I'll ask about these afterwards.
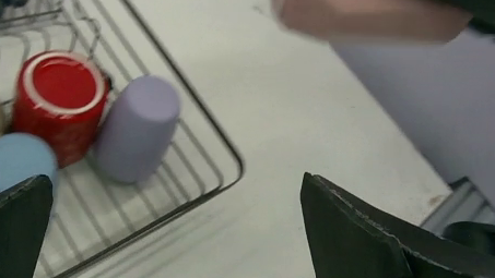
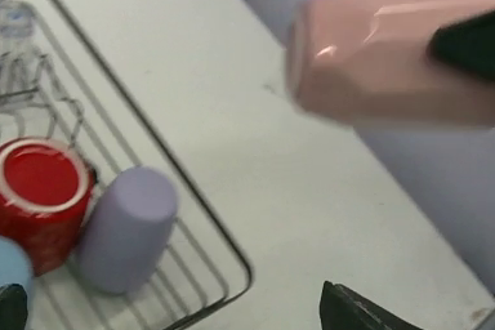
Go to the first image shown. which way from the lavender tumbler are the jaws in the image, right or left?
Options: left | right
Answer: right
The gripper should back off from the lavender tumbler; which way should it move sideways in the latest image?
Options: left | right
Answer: right
